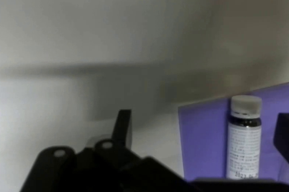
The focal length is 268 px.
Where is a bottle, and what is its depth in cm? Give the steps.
Position in the image: (245, 148)
Opposite edges: (228, 136), (260, 138)
Apparent size = sqrt((260 - 228)^2 + (138 - 136)^2) = 32 px
Real size: about 2.5 cm
Depth = focal length * real size / apparent size = 268 * 2.5 / 32 = 20.9 cm
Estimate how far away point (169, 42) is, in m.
0.188
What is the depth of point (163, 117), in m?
0.195
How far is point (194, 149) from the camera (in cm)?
21.0
